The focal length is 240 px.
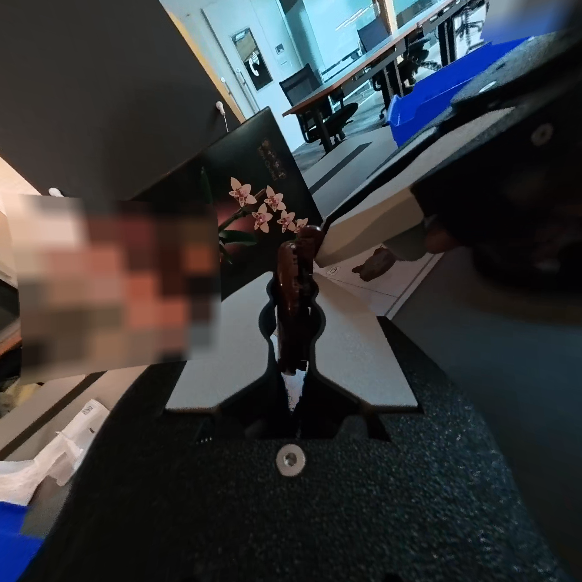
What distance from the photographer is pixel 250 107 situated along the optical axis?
14.515 ft

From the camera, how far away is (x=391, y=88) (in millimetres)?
2672

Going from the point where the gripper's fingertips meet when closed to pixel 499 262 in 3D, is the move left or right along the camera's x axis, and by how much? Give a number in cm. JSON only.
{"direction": "right", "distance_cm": 16.7}

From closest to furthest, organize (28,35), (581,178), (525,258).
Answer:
(581,178) → (525,258) → (28,35)

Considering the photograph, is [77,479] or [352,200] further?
[352,200]

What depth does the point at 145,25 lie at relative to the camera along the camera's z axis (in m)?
0.332

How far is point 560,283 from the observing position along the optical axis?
16.9cm

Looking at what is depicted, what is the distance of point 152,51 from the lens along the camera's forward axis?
13.30 inches

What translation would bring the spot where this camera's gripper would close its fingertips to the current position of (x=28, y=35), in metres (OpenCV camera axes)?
(-0.309, -0.292, 0.143)

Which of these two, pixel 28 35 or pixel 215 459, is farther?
pixel 28 35

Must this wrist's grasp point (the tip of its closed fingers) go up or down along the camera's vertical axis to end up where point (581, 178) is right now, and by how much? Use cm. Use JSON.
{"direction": "up", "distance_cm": 3.3}

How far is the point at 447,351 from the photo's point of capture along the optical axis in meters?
0.180

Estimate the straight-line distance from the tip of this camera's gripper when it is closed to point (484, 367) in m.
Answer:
0.141

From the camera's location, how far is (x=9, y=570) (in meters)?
0.192

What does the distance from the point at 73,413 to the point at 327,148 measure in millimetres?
2735

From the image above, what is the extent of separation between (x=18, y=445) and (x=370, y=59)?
9.403 ft

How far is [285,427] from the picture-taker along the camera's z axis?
0.194m

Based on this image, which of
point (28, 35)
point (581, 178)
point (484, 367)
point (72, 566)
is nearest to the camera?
point (72, 566)

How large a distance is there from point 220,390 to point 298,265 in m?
0.071

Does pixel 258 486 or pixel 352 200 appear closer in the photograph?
pixel 258 486

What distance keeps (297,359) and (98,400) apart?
0.419 m

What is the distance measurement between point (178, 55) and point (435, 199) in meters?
0.454

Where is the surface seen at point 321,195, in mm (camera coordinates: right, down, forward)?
(69, -215, 550)

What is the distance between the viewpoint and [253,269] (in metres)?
0.342

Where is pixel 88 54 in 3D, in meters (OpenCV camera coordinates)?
(-0.258, -0.301, 0.310)

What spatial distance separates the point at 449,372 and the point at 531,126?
0.481ft

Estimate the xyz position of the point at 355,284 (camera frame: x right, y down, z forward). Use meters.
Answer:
(0.074, -0.007, 0.280)
